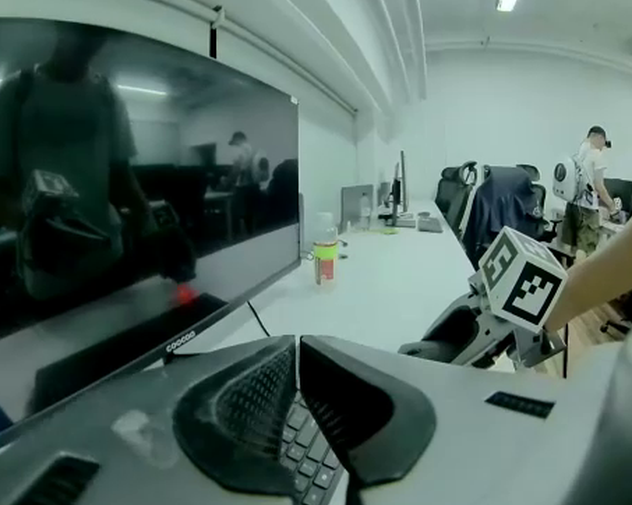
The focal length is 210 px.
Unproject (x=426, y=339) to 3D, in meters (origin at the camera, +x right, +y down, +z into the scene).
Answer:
(0.165, 0.131, 0.292)

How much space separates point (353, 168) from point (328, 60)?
1.106 m

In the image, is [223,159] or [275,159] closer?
[223,159]

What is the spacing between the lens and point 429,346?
0.874 feet

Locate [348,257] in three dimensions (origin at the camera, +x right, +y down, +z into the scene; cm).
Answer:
(12.2, 1.9, 80.4)

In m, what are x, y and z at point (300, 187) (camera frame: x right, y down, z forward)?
(-0.086, -0.378, 1.187)

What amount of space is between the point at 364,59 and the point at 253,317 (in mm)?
1808

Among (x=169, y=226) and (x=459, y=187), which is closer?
(x=169, y=226)

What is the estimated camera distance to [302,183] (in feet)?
3.902

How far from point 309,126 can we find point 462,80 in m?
2.471

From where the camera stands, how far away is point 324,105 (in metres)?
1.332

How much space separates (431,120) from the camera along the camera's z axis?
228.4 centimetres

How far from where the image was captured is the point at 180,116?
0.177 metres

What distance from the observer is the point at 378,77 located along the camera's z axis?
1.542 metres

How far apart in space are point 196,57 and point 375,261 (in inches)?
29.02

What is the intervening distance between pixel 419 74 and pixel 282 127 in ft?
6.431

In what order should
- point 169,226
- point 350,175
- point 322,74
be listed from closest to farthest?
point 169,226 < point 322,74 < point 350,175

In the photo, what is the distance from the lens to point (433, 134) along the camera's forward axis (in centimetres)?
233.4

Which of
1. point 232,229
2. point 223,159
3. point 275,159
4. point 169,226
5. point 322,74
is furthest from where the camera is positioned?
point 322,74

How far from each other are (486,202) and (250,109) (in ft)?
4.997

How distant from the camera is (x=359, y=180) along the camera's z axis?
210.2cm

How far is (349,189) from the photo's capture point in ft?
3.547

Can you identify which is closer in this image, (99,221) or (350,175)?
(99,221)
